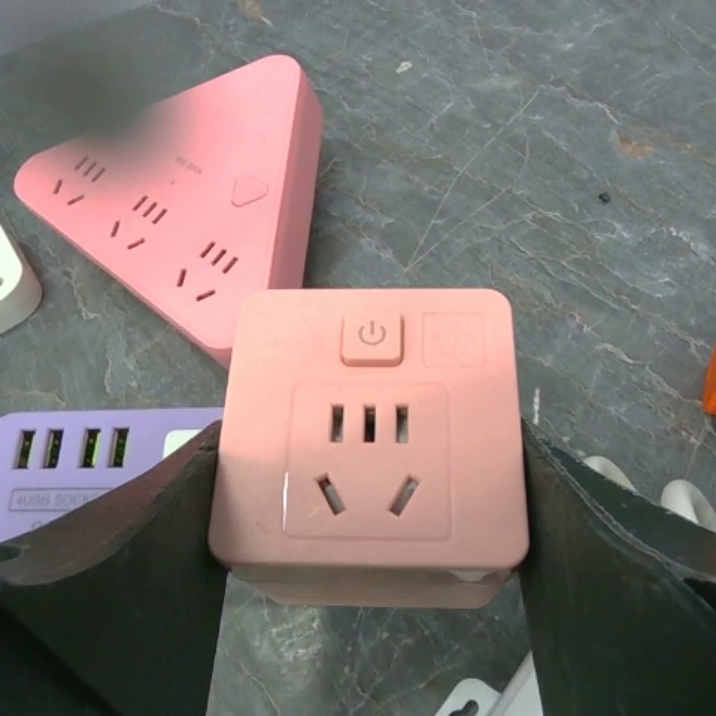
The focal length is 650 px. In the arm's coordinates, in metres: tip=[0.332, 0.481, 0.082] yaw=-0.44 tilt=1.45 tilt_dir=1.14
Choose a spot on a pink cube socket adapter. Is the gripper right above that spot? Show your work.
Pink cube socket adapter: at (370, 506)
Going straight down, the gripper lands at: (373, 434)
Gap right in the image: about 0.001 m
Gap up in the image: about -0.025 m
Image right, in the arm's axes = (cos(yaw), sin(yaw)) = (cos(-0.44), sin(-0.44)) = (0.905, -0.426)
Image up, in the arm's axes = (-sin(yaw), cos(yaw)) = (0.426, 0.905)
Move = gap right * image right + gap up * image up = 0.001 * (0.905, -0.426) + (-0.025) * (0.426, 0.905) = (-0.010, -0.023) m
Target = tip + move = (0.332, 0.481) + (-0.010, -0.023) = (0.322, 0.458) m
Length of the move = sqrt((-0.010)^2 + (-0.023)^2) = 0.025 m
Lined up (within 0.02 m)? 0.025 >= 0.02, so no
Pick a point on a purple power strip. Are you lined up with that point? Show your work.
Purple power strip: at (58, 455)
Going straight down, the gripper lands at: (373, 434)
Gap right in the image: about -0.105 m
Gap up in the image: about 0.018 m (measured parallel to the ground, though from here the point appears below the landing spot)
Image right, in the arm's axes = (cos(yaw), sin(yaw)) = (cos(-0.44), sin(-0.44)) = (0.905, -0.426)
Image up, in the arm's axes = (-sin(yaw), cos(yaw)) = (0.426, 0.905)
Move = gap right * image right + gap up * image up = -0.105 * (0.905, -0.426) + 0.018 * (0.426, 0.905) = (-0.087, 0.061) m
Target = tip + move = (0.332, 0.481) + (-0.087, 0.061) = (0.245, 0.542) m
Length of the move = sqrt((-0.087)^2 + 0.061^2) = 0.106 m
Lined up (within 0.02 m)? 0.106 >= 0.02, so no
